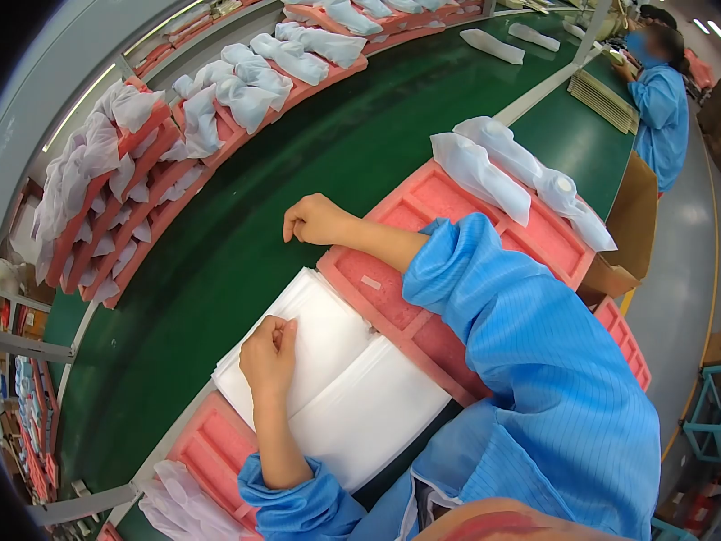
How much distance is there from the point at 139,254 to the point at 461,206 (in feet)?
2.17

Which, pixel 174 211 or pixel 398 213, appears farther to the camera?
pixel 174 211

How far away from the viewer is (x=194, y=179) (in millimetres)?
495

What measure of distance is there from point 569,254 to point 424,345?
30.2cm

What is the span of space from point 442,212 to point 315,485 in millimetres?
436

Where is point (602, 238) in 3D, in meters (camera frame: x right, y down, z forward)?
(0.403, -0.059, 0.330)

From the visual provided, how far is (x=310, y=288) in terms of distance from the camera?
0.39 meters

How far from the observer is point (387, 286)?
402 millimetres

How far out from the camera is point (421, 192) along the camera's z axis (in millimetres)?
437

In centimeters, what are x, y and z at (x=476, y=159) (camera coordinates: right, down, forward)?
(17.3, -17.2, 37.3)

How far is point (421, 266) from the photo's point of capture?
12.48 inches

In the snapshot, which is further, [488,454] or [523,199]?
[523,199]

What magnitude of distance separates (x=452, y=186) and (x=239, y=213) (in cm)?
41.8

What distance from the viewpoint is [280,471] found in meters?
0.28

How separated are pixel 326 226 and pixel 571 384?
1.064 feet

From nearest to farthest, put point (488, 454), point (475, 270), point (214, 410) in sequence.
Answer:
1. point (488, 454)
2. point (475, 270)
3. point (214, 410)

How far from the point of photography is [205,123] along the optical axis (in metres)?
0.45

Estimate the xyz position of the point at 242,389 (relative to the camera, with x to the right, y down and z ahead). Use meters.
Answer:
(-0.180, 0.174, 0.358)

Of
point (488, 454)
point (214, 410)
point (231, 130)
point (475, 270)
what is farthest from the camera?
point (231, 130)

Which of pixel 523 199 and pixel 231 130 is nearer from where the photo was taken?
pixel 523 199

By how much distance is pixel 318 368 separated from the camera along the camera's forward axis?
36.2 centimetres

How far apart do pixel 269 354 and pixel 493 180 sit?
40.2 centimetres

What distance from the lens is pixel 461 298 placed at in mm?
296
